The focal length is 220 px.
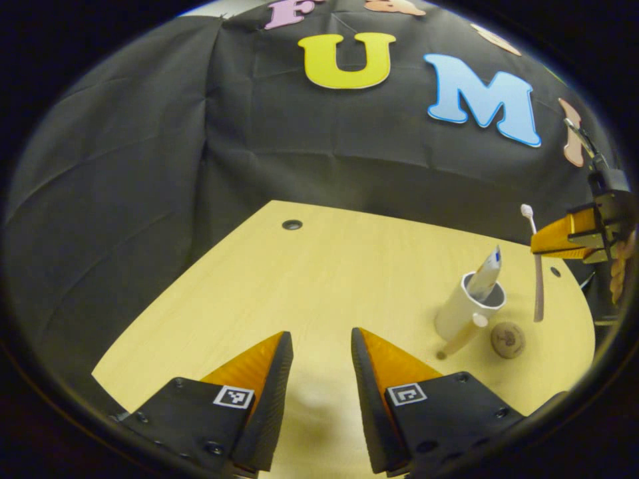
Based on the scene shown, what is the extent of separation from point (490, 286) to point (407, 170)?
551 millimetres

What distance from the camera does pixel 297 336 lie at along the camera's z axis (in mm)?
319

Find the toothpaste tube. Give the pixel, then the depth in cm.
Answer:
[486,274], 21.3 cm

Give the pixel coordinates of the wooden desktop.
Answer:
(319, 279)

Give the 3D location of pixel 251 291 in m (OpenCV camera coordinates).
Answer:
(-0.137, 0.120, 0.405)

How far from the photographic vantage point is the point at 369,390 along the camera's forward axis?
2.87 inches

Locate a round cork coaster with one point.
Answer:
(507, 338)

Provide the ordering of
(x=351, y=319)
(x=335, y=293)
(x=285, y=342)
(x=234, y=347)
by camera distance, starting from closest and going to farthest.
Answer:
(x=285, y=342), (x=234, y=347), (x=351, y=319), (x=335, y=293)

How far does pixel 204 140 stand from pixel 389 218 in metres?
0.885

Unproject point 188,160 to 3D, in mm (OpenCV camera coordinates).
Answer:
(-564, -389, 735)

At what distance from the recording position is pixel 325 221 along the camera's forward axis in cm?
69.1

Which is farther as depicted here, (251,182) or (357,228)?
(251,182)

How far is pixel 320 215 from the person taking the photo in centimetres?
72.7

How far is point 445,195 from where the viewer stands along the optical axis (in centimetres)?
63.1

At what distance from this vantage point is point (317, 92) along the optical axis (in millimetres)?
598

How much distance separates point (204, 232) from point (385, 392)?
108.9 centimetres

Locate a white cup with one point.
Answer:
[460,311]

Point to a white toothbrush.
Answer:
(540, 289)

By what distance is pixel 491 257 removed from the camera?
0.210 metres

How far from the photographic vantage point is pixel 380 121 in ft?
1.933

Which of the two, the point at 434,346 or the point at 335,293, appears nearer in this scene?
the point at 434,346

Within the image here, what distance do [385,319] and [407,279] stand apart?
0.137 m
